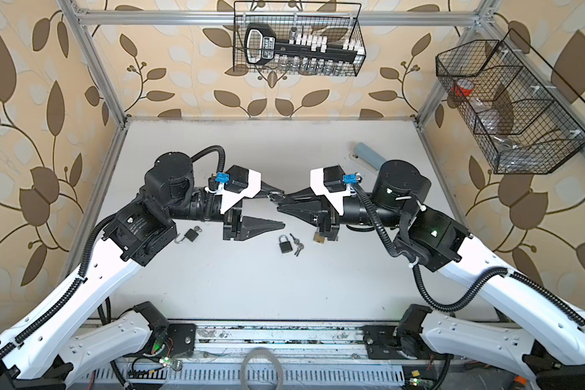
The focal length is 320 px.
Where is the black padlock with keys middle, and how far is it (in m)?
(285, 247), 0.898 m
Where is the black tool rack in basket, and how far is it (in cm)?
(262, 47), 86.4 cm
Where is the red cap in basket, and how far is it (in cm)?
(464, 87), 89.6 cm
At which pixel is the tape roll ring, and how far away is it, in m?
(269, 353), 0.751 m
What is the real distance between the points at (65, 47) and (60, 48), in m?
0.030
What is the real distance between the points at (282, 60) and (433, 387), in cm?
86.0
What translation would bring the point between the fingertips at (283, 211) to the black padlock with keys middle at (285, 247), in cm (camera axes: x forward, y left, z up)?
35.7, -4.2, -17.1
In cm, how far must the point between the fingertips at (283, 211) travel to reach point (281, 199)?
2.4
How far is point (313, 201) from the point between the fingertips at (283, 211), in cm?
5.6
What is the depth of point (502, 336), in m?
0.517
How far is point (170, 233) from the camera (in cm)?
48.2
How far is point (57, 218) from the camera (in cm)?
88.8
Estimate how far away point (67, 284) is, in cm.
42.6
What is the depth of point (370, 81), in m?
1.128
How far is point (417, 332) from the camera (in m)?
0.632
